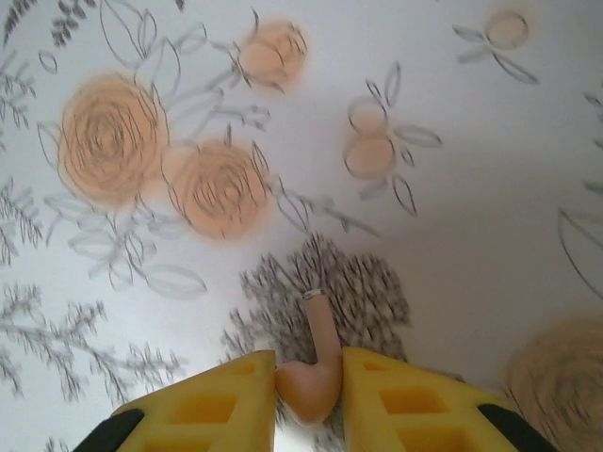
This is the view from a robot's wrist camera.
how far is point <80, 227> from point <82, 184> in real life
Best guess: 0.5 in.
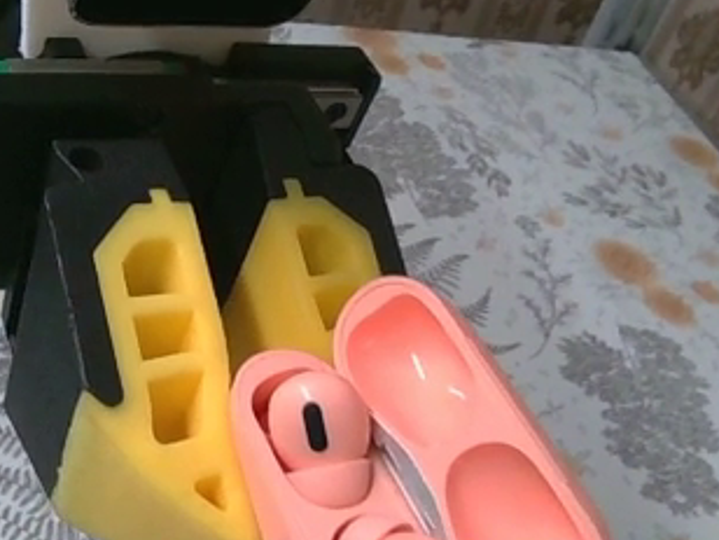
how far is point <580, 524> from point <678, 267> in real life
Best guess: 20.9 in.
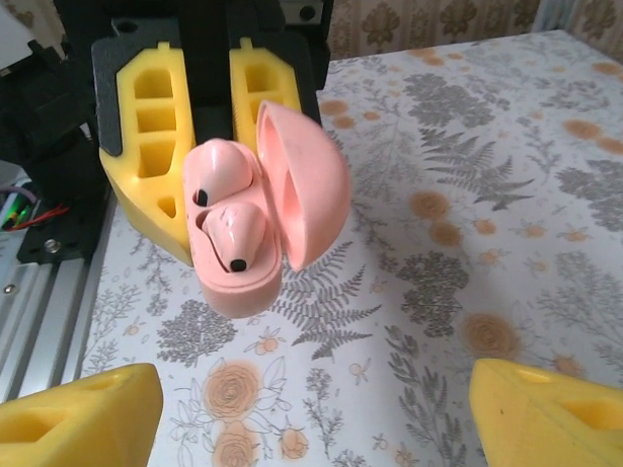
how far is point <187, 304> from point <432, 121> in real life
Best guess: 14.5 in.
